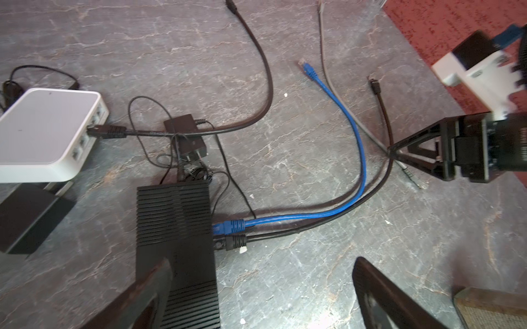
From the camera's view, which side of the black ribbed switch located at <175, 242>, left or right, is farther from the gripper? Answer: Left
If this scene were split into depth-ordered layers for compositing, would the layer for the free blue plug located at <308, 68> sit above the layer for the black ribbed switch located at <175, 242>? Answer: No
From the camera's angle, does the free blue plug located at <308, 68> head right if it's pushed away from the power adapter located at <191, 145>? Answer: Yes
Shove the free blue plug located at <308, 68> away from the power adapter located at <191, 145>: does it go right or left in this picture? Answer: Right
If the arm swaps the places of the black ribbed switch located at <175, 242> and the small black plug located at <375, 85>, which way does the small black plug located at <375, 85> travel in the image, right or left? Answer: Left
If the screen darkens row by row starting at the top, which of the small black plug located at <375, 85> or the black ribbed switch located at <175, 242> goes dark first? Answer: The small black plug
